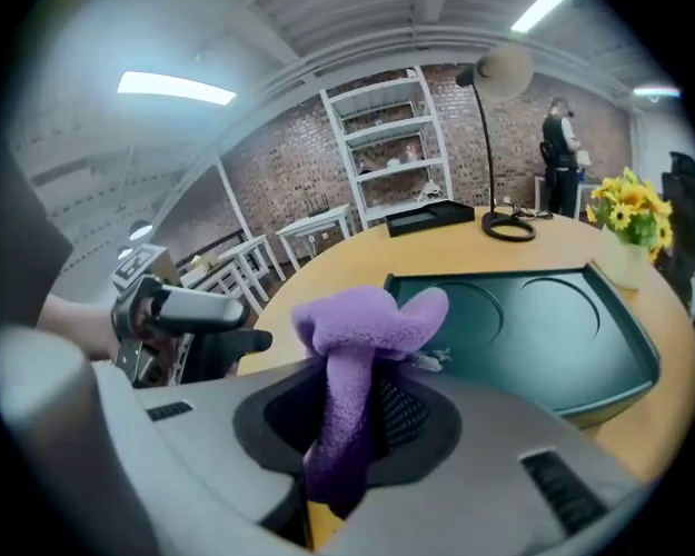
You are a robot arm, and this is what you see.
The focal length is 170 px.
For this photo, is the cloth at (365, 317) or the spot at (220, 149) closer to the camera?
cloth at (365, 317)
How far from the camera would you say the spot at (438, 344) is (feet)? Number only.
0.4
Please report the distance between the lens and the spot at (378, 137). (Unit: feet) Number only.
5.2
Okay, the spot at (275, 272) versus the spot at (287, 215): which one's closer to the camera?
spot at (287, 215)
